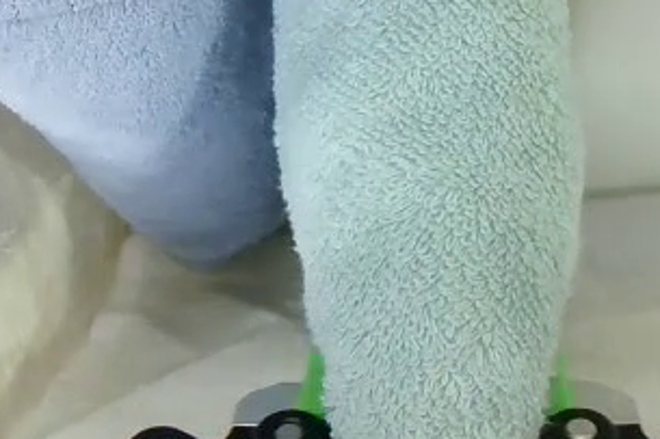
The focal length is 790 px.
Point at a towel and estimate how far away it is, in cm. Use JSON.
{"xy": [427, 132], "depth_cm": 11.3}
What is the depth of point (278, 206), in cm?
23.8
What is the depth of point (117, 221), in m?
0.26
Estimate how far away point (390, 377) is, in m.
0.10
